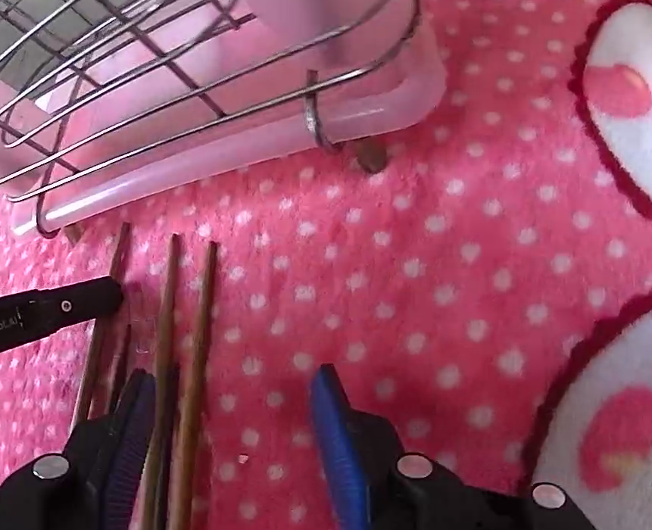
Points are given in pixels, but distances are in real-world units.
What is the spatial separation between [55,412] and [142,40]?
7.61 inches

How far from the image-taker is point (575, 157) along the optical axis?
0.515 feet

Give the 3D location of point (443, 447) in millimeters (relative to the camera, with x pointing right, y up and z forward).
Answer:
(40, -58, 140)

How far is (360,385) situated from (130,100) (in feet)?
0.624

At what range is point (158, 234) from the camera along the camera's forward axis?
231 millimetres

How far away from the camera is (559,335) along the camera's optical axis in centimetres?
13.7

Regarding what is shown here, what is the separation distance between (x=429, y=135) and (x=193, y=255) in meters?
0.121

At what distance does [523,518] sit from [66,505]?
0.272 feet

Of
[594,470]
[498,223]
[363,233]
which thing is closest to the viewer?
[594,470]

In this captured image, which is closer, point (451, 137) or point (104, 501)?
point (104, 501)

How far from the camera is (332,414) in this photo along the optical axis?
0.104 metres

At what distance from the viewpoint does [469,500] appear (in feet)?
0.240

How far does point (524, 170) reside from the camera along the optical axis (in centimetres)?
16.4

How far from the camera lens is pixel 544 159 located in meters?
0.162

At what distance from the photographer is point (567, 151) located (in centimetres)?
15.9

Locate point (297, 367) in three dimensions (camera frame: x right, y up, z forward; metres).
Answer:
(-0.010, -0.038, 0.171)

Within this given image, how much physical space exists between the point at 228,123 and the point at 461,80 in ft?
0.342

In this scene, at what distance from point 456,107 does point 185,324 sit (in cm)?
15.2

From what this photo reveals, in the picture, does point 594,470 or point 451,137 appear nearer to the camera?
point 594,470

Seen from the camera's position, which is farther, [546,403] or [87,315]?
[87,315]

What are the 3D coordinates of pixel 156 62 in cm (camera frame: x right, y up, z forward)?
(-5.8, 7.3, 14.8)

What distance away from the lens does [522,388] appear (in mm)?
136

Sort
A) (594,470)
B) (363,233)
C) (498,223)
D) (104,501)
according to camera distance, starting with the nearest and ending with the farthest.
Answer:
(104,501)
(594,470)
(498,223)
(363,233)
